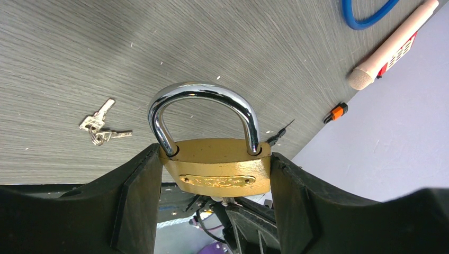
> Picture this frame reflected across its vertical center line. On which side of the shackle, right or left, does the small silver key at pixel <92, 121> land?
Options: right | left
right
> If this photo were printed on thin paper, held up to a light and viewed from the back, on which side would the small silver key at pixel <92, 121> be: left or right?
Options: right | left
right
> Is it true that the small silver key at pixel <92, 121> is closer to the camera than the shackle?
Options: yes | no
no
